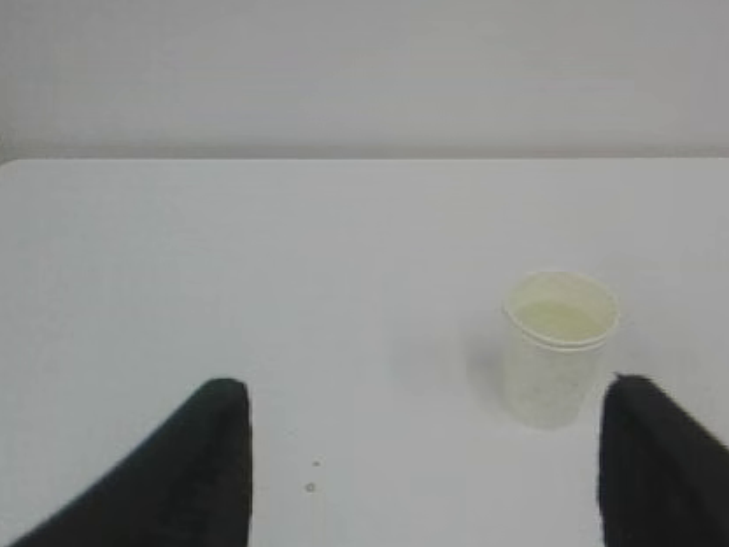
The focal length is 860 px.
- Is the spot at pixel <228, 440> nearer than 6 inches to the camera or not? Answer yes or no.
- Yes
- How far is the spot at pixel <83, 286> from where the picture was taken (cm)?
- 67.9 centimeters
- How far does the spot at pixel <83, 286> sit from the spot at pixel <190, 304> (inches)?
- 3.4 inches
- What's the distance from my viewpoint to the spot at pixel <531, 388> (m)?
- 0.557 meters
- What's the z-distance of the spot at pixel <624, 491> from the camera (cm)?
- 10.8 centimeters
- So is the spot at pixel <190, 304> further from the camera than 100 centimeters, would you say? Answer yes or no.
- No
